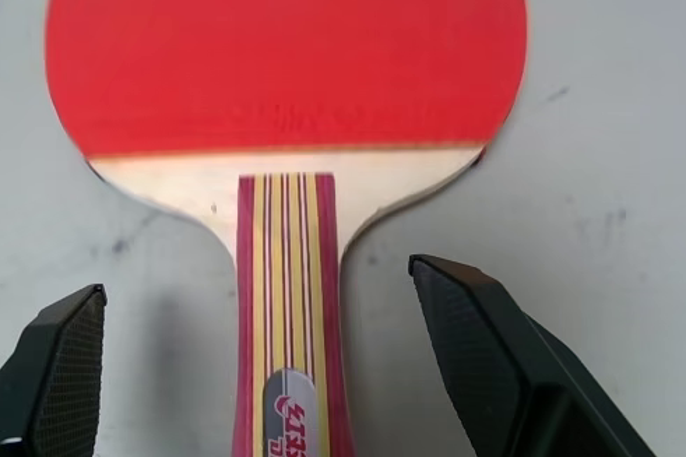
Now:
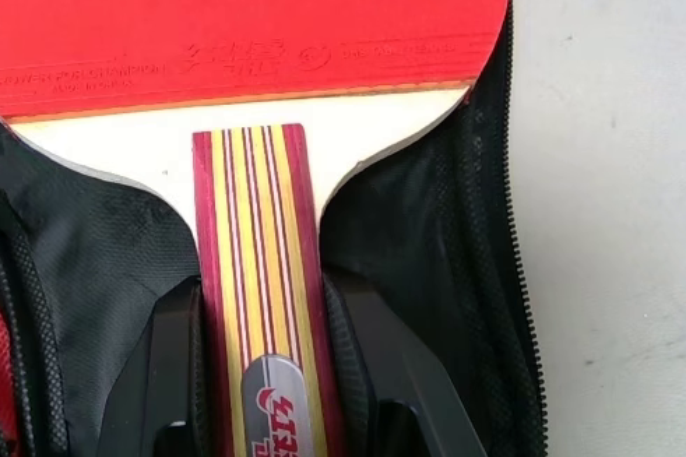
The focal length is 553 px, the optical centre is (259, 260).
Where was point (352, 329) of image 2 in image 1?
on the gripper
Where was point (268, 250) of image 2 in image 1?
moved
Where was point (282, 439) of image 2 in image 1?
moved
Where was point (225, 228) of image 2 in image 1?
moved
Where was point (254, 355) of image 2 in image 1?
moved
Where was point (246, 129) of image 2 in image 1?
moved
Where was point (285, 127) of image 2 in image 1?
moved
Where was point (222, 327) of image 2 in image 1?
moved
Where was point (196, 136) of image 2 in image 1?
moved
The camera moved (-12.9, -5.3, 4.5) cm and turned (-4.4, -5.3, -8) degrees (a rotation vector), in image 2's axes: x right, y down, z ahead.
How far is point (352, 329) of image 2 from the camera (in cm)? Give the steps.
Match in image 1: it moves with the camera, so can't triangulate
Estimated depth ≈ 9.0 cm
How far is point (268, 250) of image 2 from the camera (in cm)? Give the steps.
Match in image 1: it moved, so can't triangulate
Estimated depth ≈ 10.3 cm
